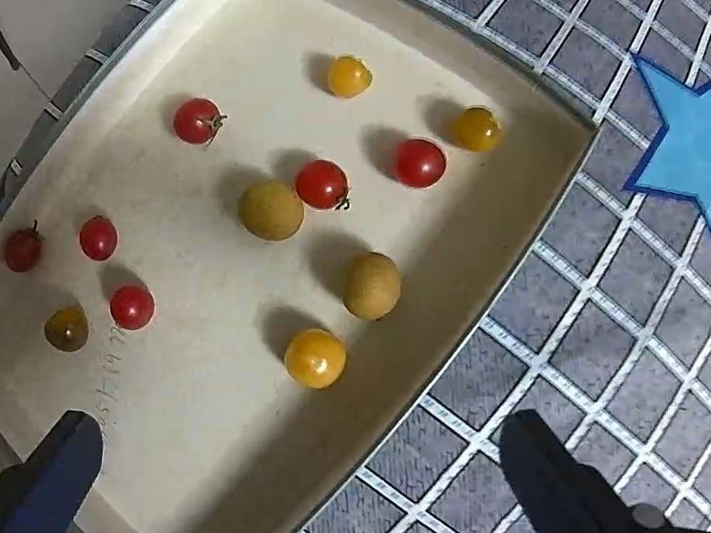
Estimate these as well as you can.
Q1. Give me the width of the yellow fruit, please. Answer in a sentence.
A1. I'd put it at 24 mm.

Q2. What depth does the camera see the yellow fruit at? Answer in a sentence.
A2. The depth is 183 mm.

